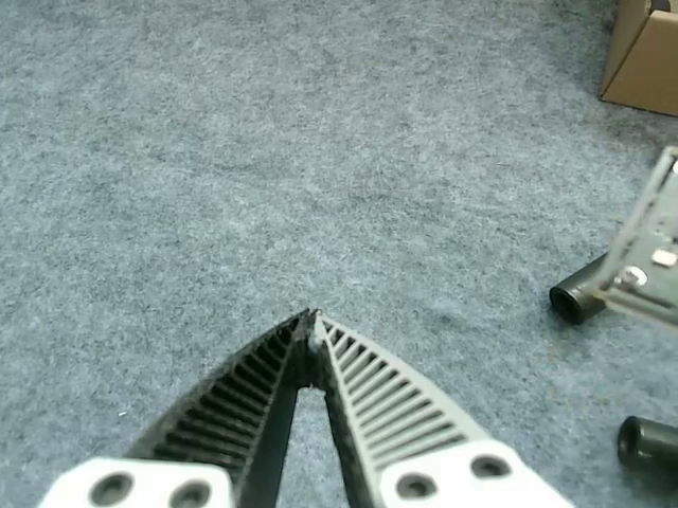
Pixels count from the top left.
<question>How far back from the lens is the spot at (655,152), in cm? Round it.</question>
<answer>23</answer>
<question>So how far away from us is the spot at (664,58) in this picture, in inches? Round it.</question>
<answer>8</answer>
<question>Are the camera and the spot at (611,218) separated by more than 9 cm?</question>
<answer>yes</answer>
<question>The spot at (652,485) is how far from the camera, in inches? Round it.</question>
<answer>7</answer>
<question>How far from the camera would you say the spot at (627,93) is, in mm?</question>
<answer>235</answer>
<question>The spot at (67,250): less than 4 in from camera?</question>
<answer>no</answer>
